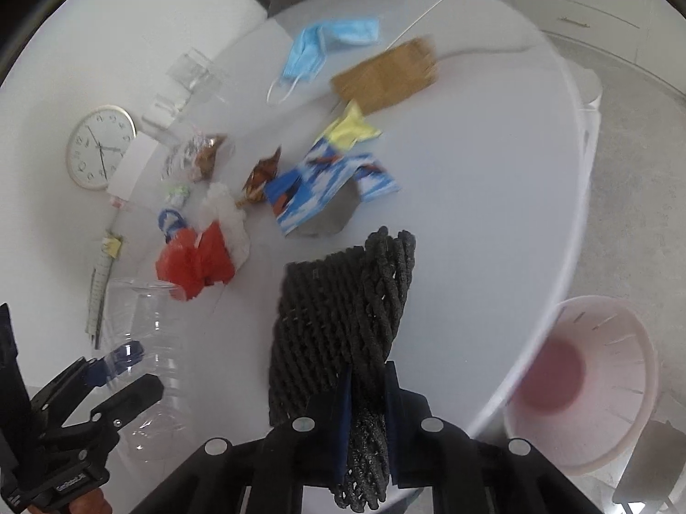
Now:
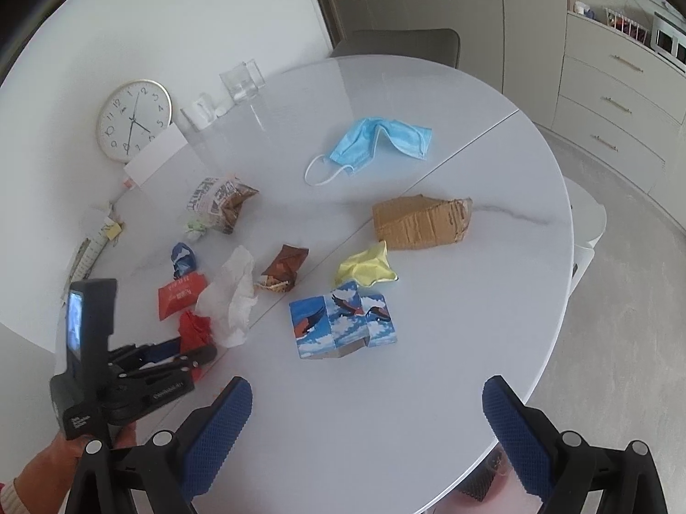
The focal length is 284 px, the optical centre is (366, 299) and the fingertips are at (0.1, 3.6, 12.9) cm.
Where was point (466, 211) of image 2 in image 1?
[427, 47]
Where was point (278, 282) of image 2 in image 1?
[256, 188]
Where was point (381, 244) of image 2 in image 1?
[350, 104]
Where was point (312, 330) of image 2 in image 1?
[292, 202]
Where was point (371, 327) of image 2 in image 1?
[362, 183]
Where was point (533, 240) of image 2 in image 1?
[514, 64]
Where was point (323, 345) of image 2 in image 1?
[307, 211]
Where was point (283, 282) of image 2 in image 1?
[261, 185]
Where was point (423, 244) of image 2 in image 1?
[396, 92]
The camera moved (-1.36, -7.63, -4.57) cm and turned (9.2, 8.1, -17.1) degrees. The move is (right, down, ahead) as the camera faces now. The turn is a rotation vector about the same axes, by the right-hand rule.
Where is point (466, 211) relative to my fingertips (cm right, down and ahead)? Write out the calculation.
Match in image 1: (427, 47)
Lens distortion: too large to triangulate
Depth by eye ≈ 24.0 cm
Right of the camera ≈ 9.2 cm
Down from the camera ≈ -8.1 cm
Offset = (right, down, depth) - fingertips = (9.2, -8.1, 24.0) - (0.1, 3.6, 12.9) = (9.1, -11.7, 11.1) cm
Between the fingers? no
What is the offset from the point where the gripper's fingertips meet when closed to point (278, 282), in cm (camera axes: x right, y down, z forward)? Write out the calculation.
Match in image 1: (256, 188)
Lens distortion: too large to triangulate
Depth by eye ≈ 28.0 cm
Right of the camera ≈ -9.0 cm
Down from the camera ≈ -1.8 cm
Offset = (right, down, depth) - fingertips = (-9.0, -1.8, 28.0) - (0.1, 3.6, 12.9) = (-9.1, -5.4, 15.1) cm
Between the fingers? no
